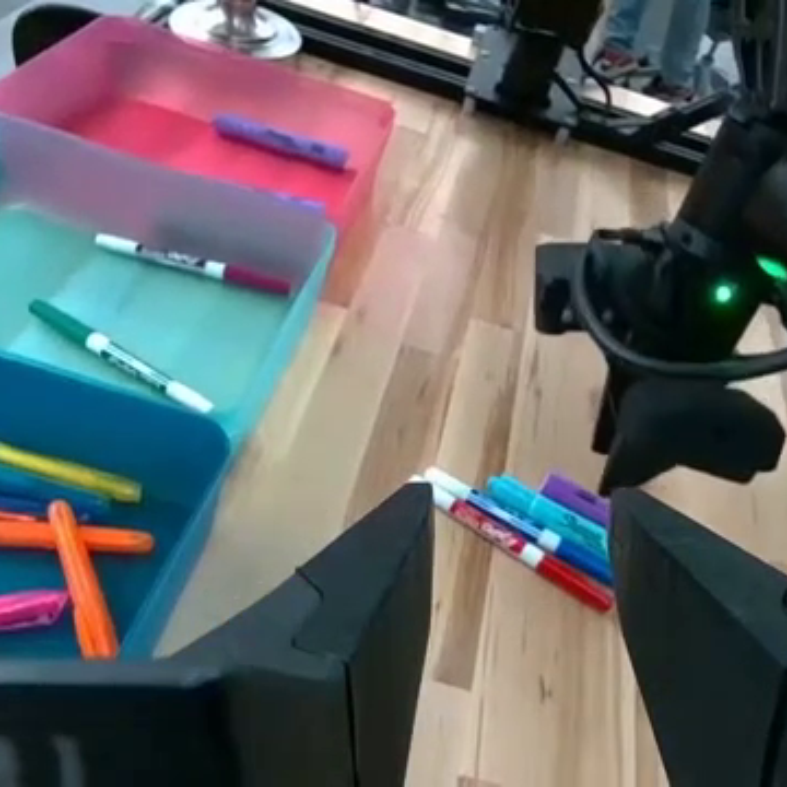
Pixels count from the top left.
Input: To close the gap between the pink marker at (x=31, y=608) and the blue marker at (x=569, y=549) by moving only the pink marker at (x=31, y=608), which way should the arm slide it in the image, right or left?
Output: right
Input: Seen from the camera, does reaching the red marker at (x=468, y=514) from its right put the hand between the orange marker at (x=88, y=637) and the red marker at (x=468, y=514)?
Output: no
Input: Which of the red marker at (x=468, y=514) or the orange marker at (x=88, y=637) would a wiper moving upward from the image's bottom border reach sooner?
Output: the orange marker
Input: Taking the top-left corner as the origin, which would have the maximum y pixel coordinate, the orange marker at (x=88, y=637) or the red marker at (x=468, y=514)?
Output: the orange marker
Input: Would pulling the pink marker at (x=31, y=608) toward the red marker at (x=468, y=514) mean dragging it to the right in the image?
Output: yes
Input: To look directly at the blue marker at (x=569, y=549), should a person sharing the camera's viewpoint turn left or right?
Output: right
